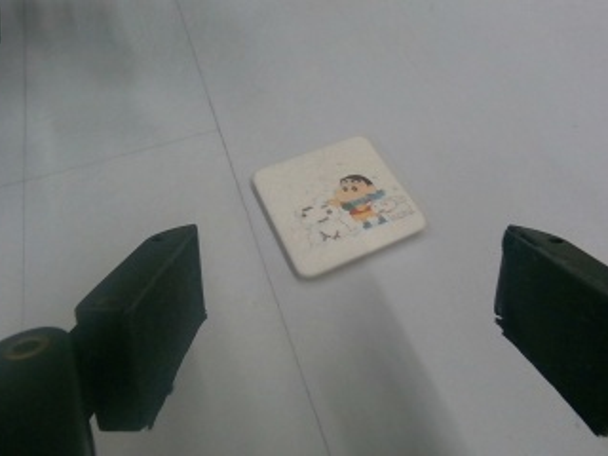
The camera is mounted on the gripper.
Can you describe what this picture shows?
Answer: A flat, white square piece with a cartoon of a dark-haired child and a white dog lies on a pale surface between two dark gripper fingers.
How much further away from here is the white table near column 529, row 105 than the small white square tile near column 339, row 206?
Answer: Looks like 36 millimeters.
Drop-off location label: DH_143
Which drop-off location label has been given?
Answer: The drop-off location label is DH_143.
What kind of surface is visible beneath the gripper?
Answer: A pale, whitish surface with thin lines
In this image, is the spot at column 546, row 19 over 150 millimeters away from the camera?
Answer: yes
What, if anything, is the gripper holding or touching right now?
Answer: The gripper is not holding or touching anything.
